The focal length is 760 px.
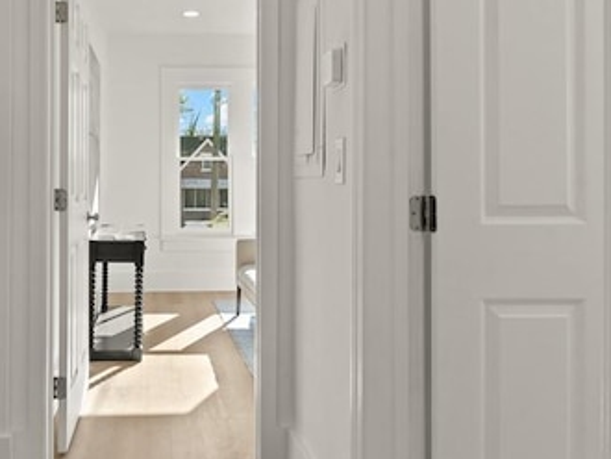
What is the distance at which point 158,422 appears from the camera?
3580 mm

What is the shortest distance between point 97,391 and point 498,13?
10.0 feet

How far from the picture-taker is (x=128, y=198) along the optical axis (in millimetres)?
7715

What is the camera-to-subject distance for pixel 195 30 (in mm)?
7550

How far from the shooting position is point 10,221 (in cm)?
269

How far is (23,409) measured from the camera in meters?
2.74

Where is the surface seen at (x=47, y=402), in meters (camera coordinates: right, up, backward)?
(-0.96, -0.65, -2.78)

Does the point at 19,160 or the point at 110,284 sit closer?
the point at 19,160

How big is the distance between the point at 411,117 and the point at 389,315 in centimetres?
49

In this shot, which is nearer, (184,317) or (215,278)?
(184,317)

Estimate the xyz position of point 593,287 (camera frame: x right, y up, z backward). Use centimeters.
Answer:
(68, -14, -195)

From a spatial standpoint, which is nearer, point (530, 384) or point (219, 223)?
point (530, 384)

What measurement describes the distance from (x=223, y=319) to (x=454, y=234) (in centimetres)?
473

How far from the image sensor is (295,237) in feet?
9.50

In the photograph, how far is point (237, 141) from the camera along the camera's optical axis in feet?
25.9

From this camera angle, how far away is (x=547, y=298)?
76.2 inches

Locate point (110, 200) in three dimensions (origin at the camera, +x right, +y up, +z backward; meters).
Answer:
(-2.00, 0.29, -7.65)

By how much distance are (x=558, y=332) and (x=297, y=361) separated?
3.85 ft

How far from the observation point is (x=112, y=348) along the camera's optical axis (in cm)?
513

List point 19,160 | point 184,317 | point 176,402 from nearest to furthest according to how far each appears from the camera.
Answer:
point 19,160, point 176,402, point 184,317

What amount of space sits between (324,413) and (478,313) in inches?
27.8

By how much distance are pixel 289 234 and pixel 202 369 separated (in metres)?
2.05

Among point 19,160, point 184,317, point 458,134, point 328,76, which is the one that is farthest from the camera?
point 184,317
